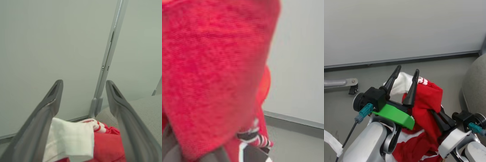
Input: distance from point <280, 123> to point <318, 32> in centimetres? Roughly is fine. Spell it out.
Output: thirty-one centimetres
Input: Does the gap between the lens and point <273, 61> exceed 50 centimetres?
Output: yes
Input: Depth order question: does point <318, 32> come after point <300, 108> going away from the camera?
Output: no
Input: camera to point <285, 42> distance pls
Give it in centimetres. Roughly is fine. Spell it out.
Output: sixty centimetres
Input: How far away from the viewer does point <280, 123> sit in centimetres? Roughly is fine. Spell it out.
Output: seventy-four centimetres
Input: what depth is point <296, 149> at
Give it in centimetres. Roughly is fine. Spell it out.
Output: seventy-one centimetres
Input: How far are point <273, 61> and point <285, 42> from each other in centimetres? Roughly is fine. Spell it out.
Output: six centimetres
